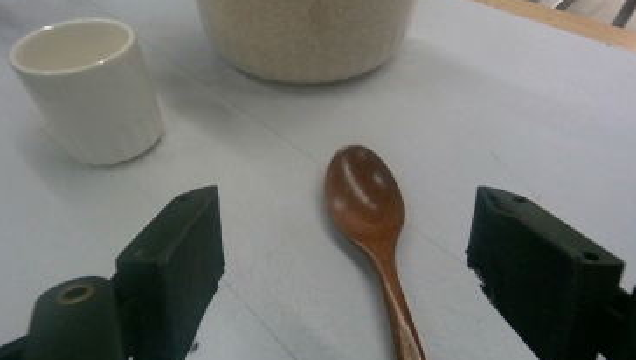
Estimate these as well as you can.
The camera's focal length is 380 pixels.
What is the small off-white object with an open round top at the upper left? A cup
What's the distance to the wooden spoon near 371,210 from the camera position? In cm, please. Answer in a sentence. That's 19.4cm.
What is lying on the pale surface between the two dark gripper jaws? A brown wooden spoon is lying on the surface between the jaws.
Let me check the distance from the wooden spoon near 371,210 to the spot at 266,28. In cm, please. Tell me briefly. ~14.0cm
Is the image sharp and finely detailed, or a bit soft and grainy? A bit soft and grainy
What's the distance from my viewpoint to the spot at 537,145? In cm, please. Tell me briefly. Around 25.5cm.
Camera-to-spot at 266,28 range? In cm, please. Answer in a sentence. That's 24.9cm.
